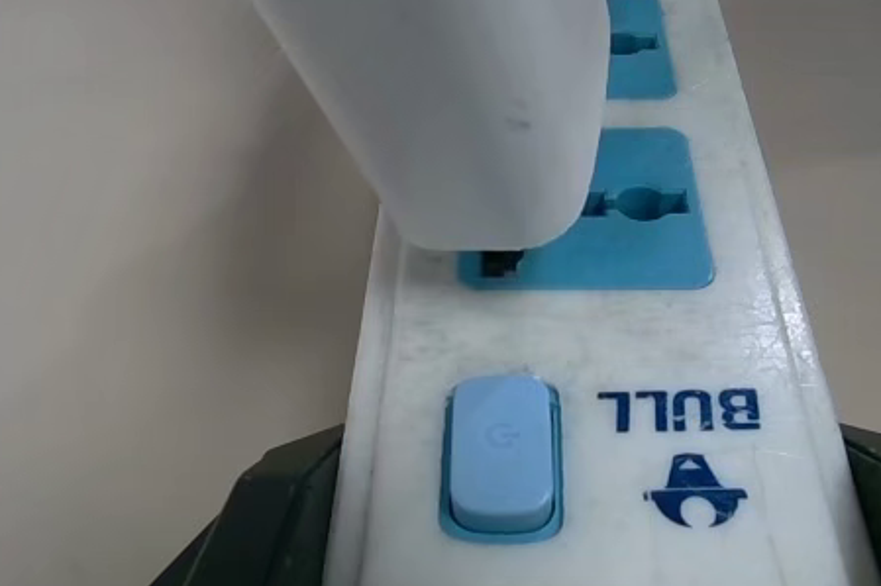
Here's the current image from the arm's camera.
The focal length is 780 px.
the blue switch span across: 1.3 cm
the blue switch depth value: 8.2 cm
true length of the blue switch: 1.9 cm
